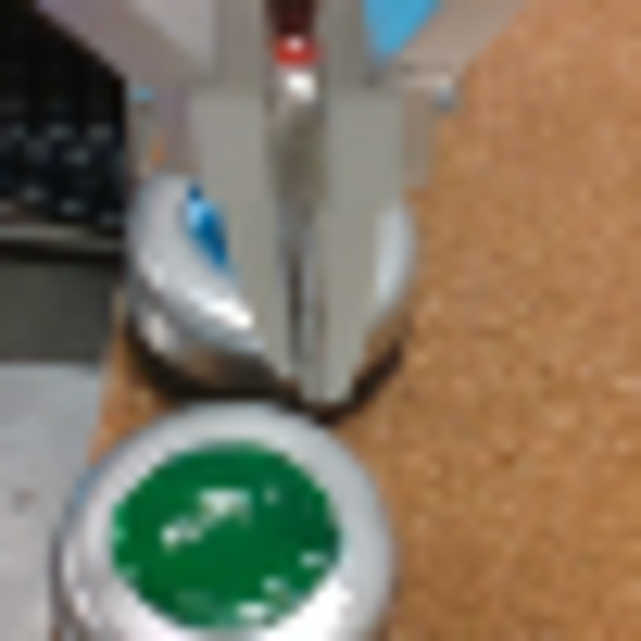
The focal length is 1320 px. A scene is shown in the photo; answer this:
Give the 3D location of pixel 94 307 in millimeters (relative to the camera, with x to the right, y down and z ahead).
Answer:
(-292, -16, 1717)

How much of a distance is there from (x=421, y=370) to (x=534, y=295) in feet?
0.13

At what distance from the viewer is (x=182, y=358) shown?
293 mm

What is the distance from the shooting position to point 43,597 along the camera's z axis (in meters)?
0.72

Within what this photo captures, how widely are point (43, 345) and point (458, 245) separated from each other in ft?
4.55

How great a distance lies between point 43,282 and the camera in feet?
5.70

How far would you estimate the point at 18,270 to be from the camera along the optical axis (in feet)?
5.74

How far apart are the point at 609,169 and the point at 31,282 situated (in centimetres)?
144.3

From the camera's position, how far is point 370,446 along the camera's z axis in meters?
0.31

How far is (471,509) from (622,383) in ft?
0.17

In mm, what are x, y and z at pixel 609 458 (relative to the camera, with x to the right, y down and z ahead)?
(68, 33, 312)

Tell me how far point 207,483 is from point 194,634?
1.14 inches

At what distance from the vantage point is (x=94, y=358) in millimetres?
1672

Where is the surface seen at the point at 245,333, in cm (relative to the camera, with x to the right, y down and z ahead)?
(-1.6, 0.3, 28.2)

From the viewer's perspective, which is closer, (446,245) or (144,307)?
(144,307)

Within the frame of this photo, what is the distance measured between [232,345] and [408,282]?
0.04 m

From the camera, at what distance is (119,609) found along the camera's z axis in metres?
0.25

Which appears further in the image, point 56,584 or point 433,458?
point 433,458

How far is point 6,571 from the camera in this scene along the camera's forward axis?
28.75 inches

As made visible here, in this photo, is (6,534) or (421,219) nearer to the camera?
(421,219)

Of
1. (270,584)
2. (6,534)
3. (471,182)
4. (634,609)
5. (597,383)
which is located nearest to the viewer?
(270,584)

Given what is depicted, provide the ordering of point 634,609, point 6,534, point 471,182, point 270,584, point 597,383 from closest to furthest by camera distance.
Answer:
point 270,584 → point 634,609 → point 597,383 → point 471,182 → point 6,534

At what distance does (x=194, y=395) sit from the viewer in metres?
0.31
